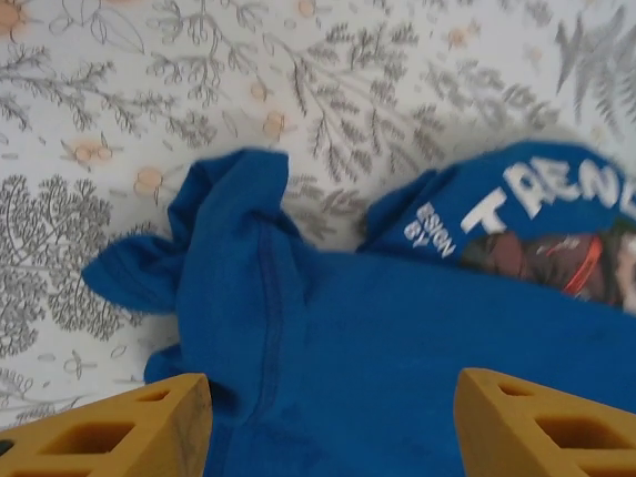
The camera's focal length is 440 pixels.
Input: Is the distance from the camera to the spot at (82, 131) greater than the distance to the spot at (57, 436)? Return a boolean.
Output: true
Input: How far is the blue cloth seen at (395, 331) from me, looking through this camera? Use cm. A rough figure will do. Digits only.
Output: 20
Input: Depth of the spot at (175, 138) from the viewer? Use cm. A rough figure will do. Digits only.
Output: 21
